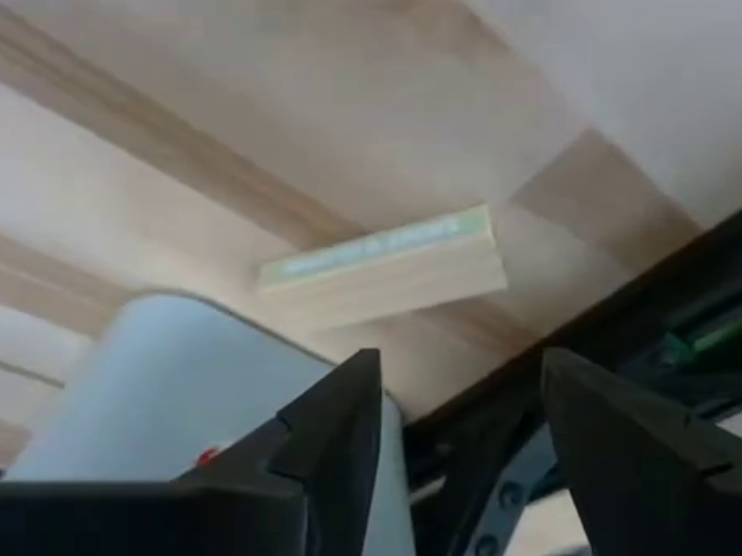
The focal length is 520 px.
Is the tan wood bar's width under 5.5 centimeters?
A: Yes
B: No
=> A
Tell me how far into the scene the tan wood bar sits, measured from the camera.
A: 35.4 centimeters
B: 16.1 centimeters
=> B
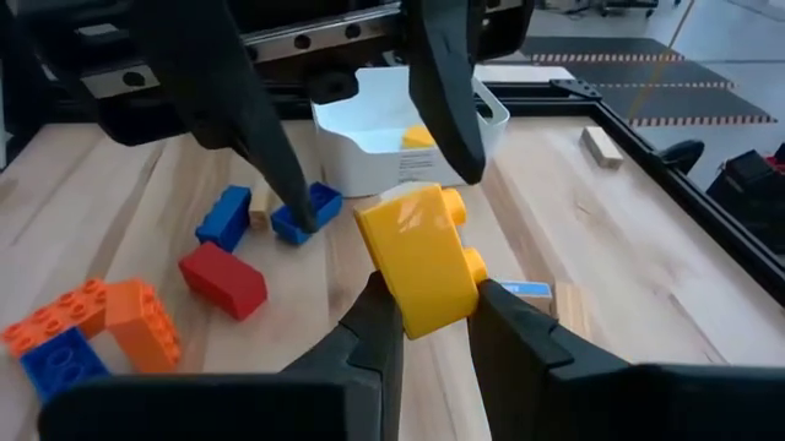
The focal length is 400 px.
Tell me how far into the scene the yellow brick sits, measured from the camera.
A: 8.9 centimeters
B: 5.7 centimeters
=> A
